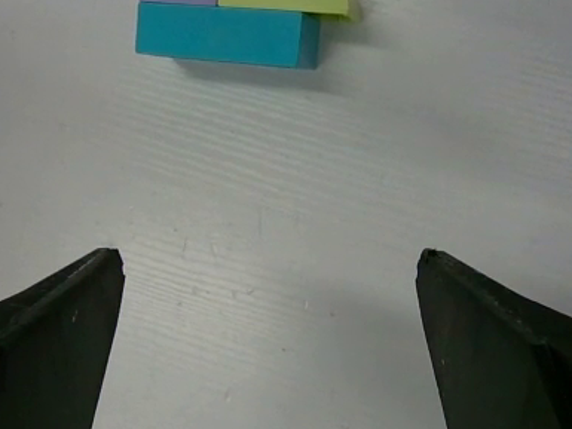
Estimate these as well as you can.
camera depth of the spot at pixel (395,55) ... 223 millimeters.
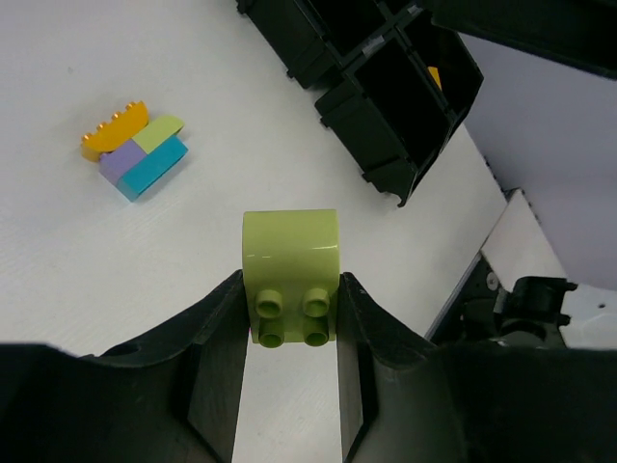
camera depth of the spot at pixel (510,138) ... 662 millimeters.
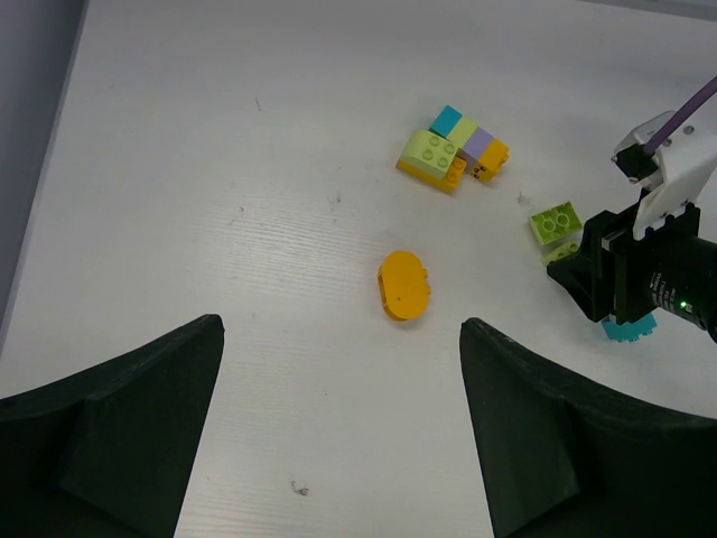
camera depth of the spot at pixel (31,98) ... 450 millimeters.
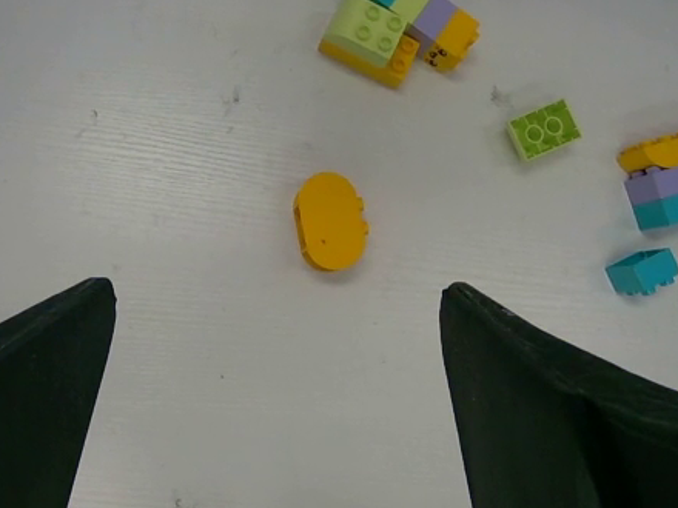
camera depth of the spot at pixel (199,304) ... 394 millimeters.
